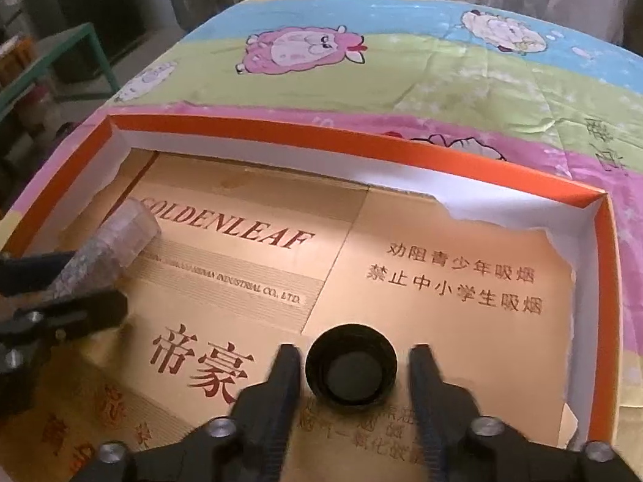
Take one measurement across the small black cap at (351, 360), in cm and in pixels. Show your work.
True size: about 2.9 cm
Endpoints: (351, 323), (351, 408)
Size in the image = 408 - 323 = 85 px
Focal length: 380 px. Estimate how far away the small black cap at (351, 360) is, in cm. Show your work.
Depth = focal length * true size / size in the image = 380 * 2.9 / 85 = 13.0 cm
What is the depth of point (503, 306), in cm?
14.3
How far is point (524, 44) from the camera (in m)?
0.292
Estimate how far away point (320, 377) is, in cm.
12.3
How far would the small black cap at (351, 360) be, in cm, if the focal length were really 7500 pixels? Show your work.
Depth = focal length * true size / size in the image = 7500 * 2.9 / 85 = 255.9 cm
